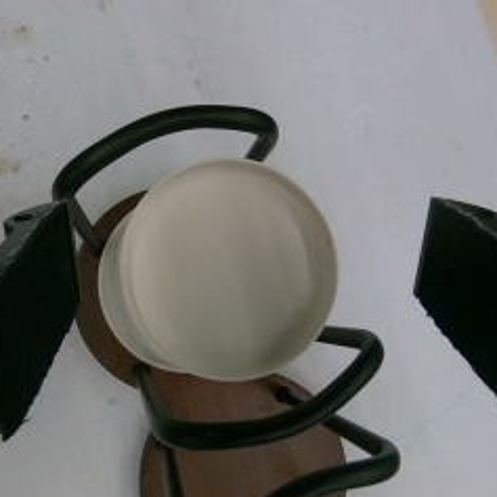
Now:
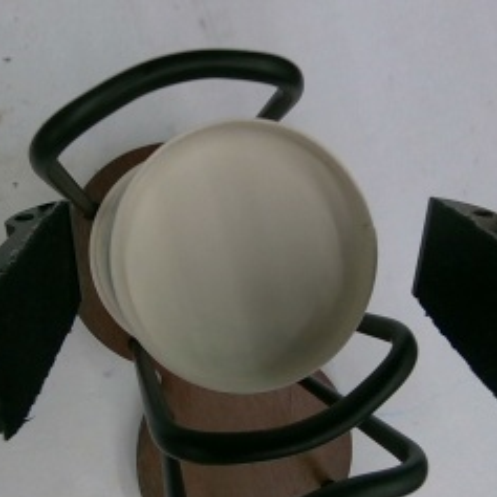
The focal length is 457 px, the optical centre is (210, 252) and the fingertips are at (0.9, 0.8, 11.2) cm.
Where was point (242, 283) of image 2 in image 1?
[229, 291]
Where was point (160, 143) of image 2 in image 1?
[160, 179]
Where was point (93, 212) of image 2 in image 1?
[100, 249]
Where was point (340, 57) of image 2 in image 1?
[322, 110]
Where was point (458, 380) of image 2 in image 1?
[448, 406]
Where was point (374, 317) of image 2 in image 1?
[346, 329]
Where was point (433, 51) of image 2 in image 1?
[404, 103]
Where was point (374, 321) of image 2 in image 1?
[346, 332]
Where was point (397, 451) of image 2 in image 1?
[372, 449]
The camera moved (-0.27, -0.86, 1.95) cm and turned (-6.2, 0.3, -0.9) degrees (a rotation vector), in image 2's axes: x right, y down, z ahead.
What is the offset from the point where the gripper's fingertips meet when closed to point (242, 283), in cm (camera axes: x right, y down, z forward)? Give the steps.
Match in image 1: (229, 291)
Lens distortion: small
Corrected for the turn = (229, 291) rotated by (6.2, -0.3, 0.9) degrees = (226, 242)
Parallax in y = 242 - 283 = -41 px
Pixels from centre = 242 - 252 = -10 px
Depth = (focal length * move down - pixels from centre * move ahead) / parallax = (457 * (-0.86) - (-10) * 1.95) / (-41) = (-393.02 - (-19.5)) / (-41) = -373.52 / (-41) = 9.1 cm
Right of the camera = (x - centre x) * depth / focal length = (242 - 210) * 9.1 / 457 = 0.6 cm
Down from the camera = (y - centre y) * depth / focal length = (283 - 252) * 9.1 / 457 = 0.6 cm
Offset = (right, down, depth) - fingertips = (0.6, 0.6, 9.1) - (0.9, 0.8, 11.2) = (-0.3, -0.2, -2.1) cm
Between the fingers? yes
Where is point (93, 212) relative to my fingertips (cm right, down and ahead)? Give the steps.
Match in image 1: (100, 249)
Lens distortion: small
Corrected for the turn = (100, 249) rotated by (6.2, -0.3, 0.9) degrees = (97, 198)
Parallax in y = 198 - 212 = -14 px
Pixels from centre = 198 - 252 = -54 px
Depth = (focal length * move down - pixels from centre * move ahead) / parallax = (457 * (-0.86) - (-54) * 1.95) / (-14) = (-393.02 - (-105.3)) / (-14) = -287.72 / (-14) = 20.6 cm
Right of the camera = (x - centre x) * depth / focal length = (93 - 210) * 20.6 / 457 = -5.3 cm
Down from the camera = (y - centre y) * depth / focal length = (212 - 252) * 20.6 / 457 = -1.8 cm
Offset = (right, down, depth) - fingertips = (-5.3, -1.8, 20.6) - (0.9, 0.8, 11.2) = (-6.2, -2.6, 9.4) cm
Between the fingers? no
